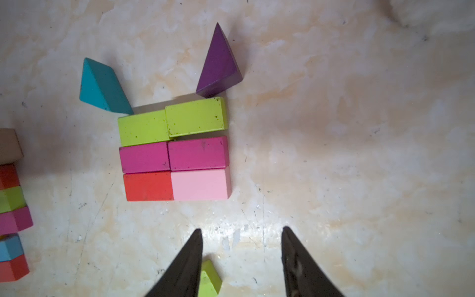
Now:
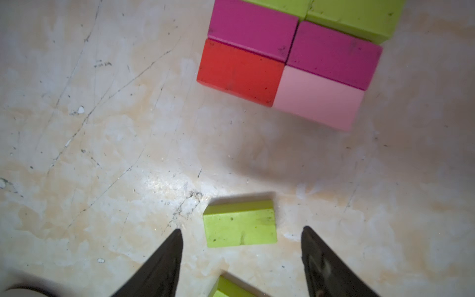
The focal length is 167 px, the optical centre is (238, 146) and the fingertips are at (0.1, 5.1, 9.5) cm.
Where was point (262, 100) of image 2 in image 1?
[167, 199]
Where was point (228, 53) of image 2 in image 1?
[137, 178]
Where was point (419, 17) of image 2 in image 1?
[246, 98]
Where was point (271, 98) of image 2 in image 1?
[171, 195]
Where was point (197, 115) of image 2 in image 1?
[141, 216]
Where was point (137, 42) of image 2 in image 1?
[95, 185]
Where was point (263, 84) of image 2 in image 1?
[163, 188]
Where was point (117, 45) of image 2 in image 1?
[86, 191]
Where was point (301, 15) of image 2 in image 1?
[167, 139]
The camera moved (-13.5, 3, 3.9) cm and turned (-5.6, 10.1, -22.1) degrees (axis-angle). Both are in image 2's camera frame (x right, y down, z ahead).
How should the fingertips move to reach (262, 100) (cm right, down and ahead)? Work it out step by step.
Same point in image 1: (167, 199)
Lens distortion: small
With the camera's turn undone = (167, 199) rotated by (5.6, -10.1, 22.1) degrees = (118, 148)
Parallax in x = 118 - 262 = -144 px
Pixels from centre = 118 - 238 = -120 px
Depth = (focal length * move right - pixels from centre * move ahead) / parallax = (167 * (-13.5) - (-120) * 3.9) / (-144) = (-2254.5 - (-468)) / (-144) = -1786.5 / (-144) = 12.4 cm
Right of the camera ~ 1.8 cm
Down from the camera ~ -3.1 cm
From the fingertips = (right, down, depth) - fingertips = (1.8, -3.1, 12.4) - (0.1, 5.1, 9.5) = (1.7, -8.2, 2.9) cm
Between the fingers? no
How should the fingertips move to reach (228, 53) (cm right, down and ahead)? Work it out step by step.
Same point in image 1: (137, 178)
Lens distortion: small
With the camera's turn undone = (137, 178) rotated by (5.6, -10.1, 22.1) degrees = (90, 113)
Parallax in x = 90 - 228 = -138 px
Pixels from centre = 90 - 238 = -148 px
Depth = (focal length * move right - pixels from centre * move ahead) / parallax = (167 * (-13.5) - (-148) * 3.9) / (-138) = (-2254.5 - (-577.2)) / (-138) = -1677.3 / (-138) = 12.2 cm
Right of the camera ~ -0.7 cm
Down from the camera ~ -6.4 cm
From the fingertips = (right, down, depth) - fingertips = (-0.7, -6.4, 12.2) - (0.1, 5.1, 9.5) = (-0.8, -11.5, 2.7) cm
Between the fingers? no
